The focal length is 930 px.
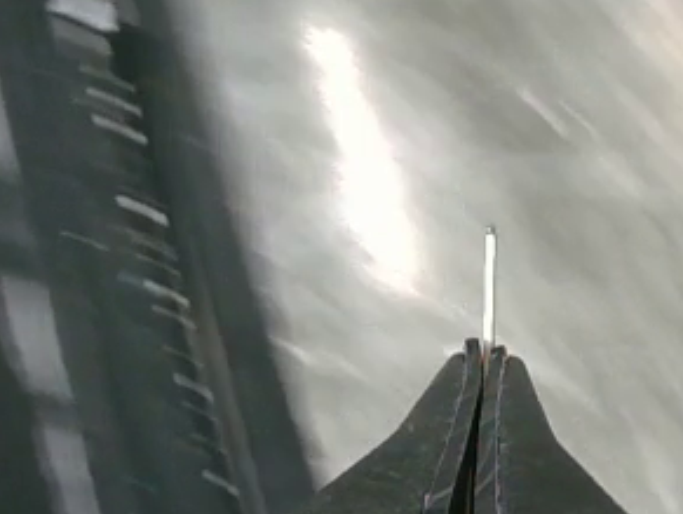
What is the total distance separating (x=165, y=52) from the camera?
1.415ft

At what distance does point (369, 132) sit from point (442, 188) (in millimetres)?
40

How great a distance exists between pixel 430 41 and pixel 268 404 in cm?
16.6

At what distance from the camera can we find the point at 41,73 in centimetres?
44.5

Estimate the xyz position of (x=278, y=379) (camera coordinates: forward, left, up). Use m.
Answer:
(0.394, 0.025, -0.051)

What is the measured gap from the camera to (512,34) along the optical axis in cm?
37.5

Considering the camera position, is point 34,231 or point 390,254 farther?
point 34,231

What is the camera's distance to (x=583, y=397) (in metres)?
0.349

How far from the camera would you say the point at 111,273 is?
1.385ft

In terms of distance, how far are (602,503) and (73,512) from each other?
1.200 ft

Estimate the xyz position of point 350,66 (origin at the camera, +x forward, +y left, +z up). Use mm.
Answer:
(397, -5, 80)

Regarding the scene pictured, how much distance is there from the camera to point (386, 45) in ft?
1.290

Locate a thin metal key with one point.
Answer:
(491,282)

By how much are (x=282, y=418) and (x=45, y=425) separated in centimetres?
10.5

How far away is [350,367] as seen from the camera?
38.3 cm

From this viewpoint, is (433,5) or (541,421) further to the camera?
(433,5)

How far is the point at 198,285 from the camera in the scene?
0.413m
